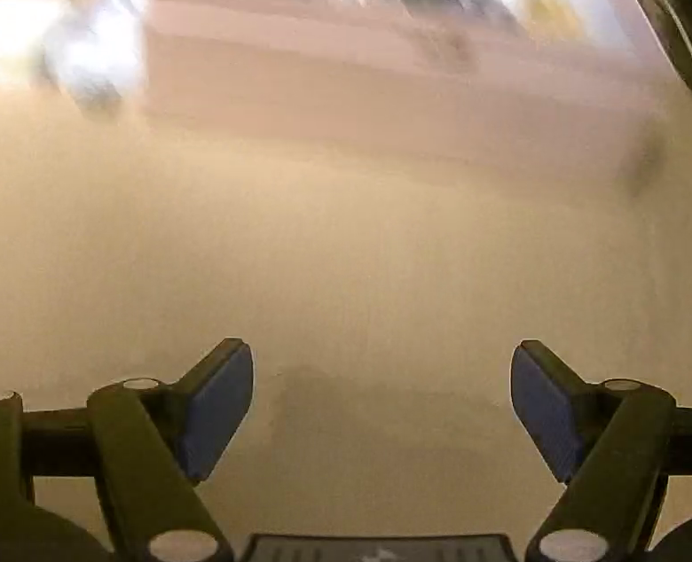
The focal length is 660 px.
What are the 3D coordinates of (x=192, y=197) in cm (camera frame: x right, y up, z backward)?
(-5.8, 3.1, -24.3)

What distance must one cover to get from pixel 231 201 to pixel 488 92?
103 millimetres

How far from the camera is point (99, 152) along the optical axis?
250 mm

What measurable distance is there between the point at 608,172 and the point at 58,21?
25.1 cm

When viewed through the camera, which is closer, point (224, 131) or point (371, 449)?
point (371, 449)

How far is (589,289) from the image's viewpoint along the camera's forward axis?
0.24m

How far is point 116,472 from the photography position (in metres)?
0.07

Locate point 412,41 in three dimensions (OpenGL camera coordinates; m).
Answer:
(0.022, 0.082, -0.214)

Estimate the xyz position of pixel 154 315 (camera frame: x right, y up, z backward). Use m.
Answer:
(-0.063, -0.012, -0.211)

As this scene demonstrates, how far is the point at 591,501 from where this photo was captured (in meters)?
0.07

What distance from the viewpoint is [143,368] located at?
19.9 cm

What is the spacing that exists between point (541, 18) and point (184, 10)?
195 millimetres

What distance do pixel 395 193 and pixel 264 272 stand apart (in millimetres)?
64

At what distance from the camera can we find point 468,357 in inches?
8.53

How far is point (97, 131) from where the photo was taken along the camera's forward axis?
0.26 m

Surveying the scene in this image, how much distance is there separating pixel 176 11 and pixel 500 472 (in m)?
0.19

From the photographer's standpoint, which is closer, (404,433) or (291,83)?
(404,433)

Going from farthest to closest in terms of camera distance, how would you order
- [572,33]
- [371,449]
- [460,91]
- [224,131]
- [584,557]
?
[572,33] > [224,131] > [460,91] > [371,449] > [584,557]

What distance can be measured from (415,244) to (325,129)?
0.06 m

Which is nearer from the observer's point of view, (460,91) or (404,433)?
(404,433)

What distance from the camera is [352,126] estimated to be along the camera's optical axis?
9.66 inches

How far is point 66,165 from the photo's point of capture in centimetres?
24.3

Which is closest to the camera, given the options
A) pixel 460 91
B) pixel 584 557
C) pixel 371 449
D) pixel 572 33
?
pixel 584 557
